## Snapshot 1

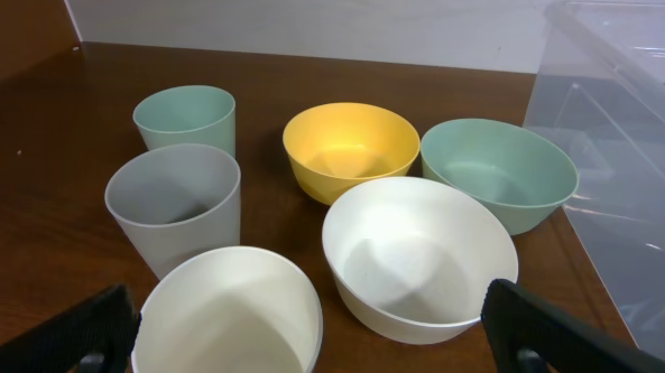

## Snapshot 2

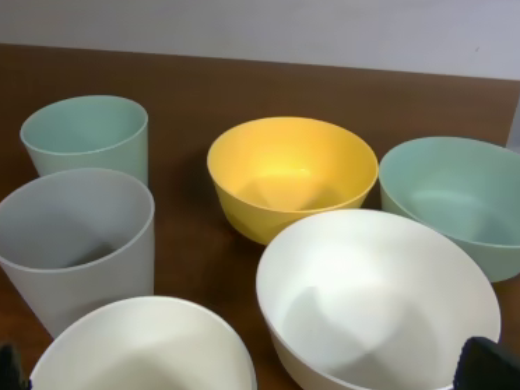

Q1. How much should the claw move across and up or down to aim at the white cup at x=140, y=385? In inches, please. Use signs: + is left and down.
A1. [1.8, 3.3]

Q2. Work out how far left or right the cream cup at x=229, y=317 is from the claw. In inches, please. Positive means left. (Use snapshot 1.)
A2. 1.8

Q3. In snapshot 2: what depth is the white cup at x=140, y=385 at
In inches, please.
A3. 7.7

